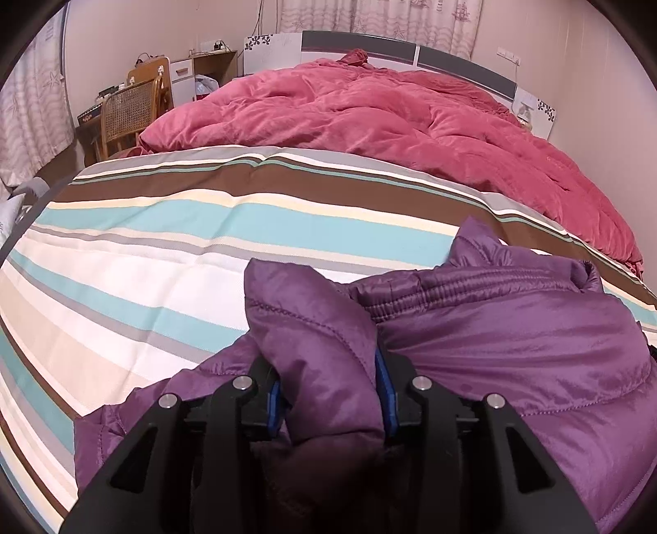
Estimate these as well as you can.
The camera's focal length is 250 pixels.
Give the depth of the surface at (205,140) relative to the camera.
about 38.7 centimeters
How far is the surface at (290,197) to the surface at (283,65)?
about 217.8 centimeters
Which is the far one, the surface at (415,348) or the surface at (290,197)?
the surface at (290,197)
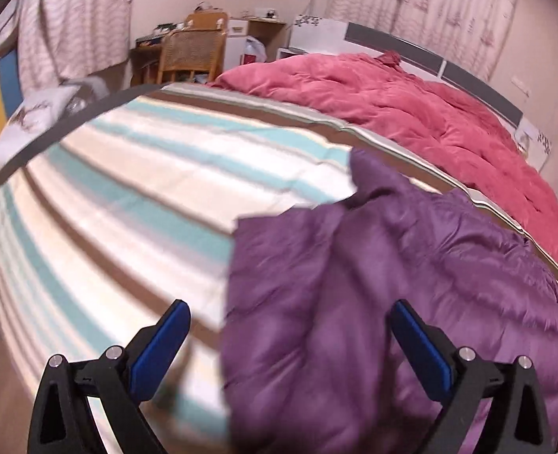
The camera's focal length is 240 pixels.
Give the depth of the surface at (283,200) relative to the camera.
about 23.3 centimeters
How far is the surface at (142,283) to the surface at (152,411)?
about 9.3 centimeters
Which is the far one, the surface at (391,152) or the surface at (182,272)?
the surface at (391,152)
